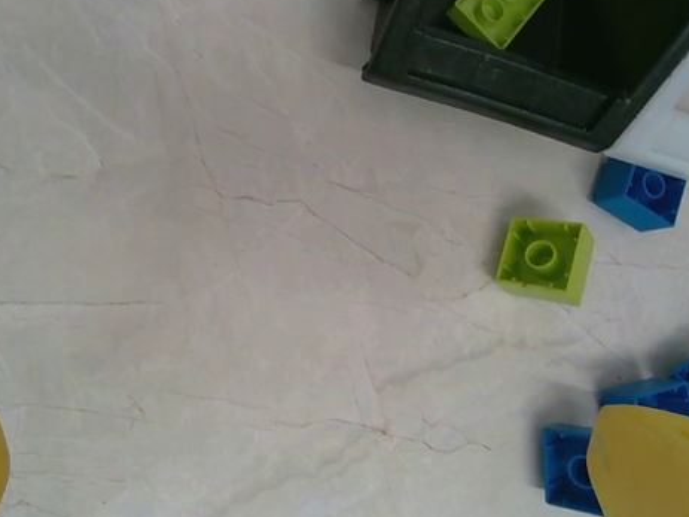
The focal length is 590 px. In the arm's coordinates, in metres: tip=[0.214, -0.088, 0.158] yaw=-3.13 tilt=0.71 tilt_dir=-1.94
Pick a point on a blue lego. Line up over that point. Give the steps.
Blue lego: at (643, 197)
Where the gripper would land: (182, 379)
Gap right in the picture ≈ 0.210 m
Gap up in the picture ≈ 0.079 m
Picture right, in the arm's axes = (cos(yaw), sin(yaw)) = (cos(-3.13), sin(-3.13)) = (-1.000, -0.012)
Picture up, in the arm's axes = (-sin(yaw), cos(yaw)) = (0.012, -1.000)
Move = gap right * picture right + gap up * picture up = 0.210 * (-1.000, -0.012) + 0.079 * (0.012, -1.000) = (-0.209, -0.082) m
Target = tip + move = (0.214, -0.088) + (-0.209, -0.082) = (0.005, -0.170) m
Distance to move = sqrt((-0.209)^2 + (-0.082)^2) = 0.225 m
Lined up already (within 0.02 m)? 0.225 >= 0.02, so no
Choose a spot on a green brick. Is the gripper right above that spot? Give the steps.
Green brick: at (546, 254)
Where the gripper would land: (182, 379)
Gap right in the picture ≈ 0.154 m
Gap up in the picture ≈ 0.050 m
Picture right, in the arm's axes = (cos(yaw), sin(yaw)) = (cos(-3.13), sin(-3.13)) = (-1.000, -0.012)
Picture up, in the arm's axes = (-sin(yaw), cos(yaw)) = (0.012, -1.000)
Move = gap right * picture right + gap up * picture up = 0.154 * (-1.000, -0.012) + 0.050 * (0.012, -1.000) = (-0.153, -0.052) m
Target = tip + move = (0.214, -0.088) + (-0.153, -0.052) = (0.061, -0.140) m
Distance to move = sqrt((-0.153)^2 + (-0.052)^2) = 0.162 m
Lined up (within 0.02 m)? 0.162 >= 0.02, so no
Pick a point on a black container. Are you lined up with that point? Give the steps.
Black container: at (630, 11)
Where the gripper would land: (182, 379)
Gap right in the picture ≈ 0.186 m
Gap up in the picture ≈ 0.157 m
Picture right, in the arm's axes = (cos(yaw), sin(yaw)) = (cos(-3.13), sin(-3.13)) = (-1.000, -0.012)
Picture up, in the arm's axes = (-sin(yaw), cos(yaw)) = (0.012, -1.000)
Move = gap right * picture right + gap up * picture up = 0.186 * (-1.000, -0.012) + 0.157 * (0.012, -1.000) = (-0.184, -0.159) m
Target = tip + move = (0.214, -0.088) + (-0.184, -0.159) = (0.030, -0.247) m
Distance to move = sqrt((-0.184)^2 + (-0.159)^2) = 0.243 m
Lined up (within 0.02 m)? 0.243 >= 0.02, so no
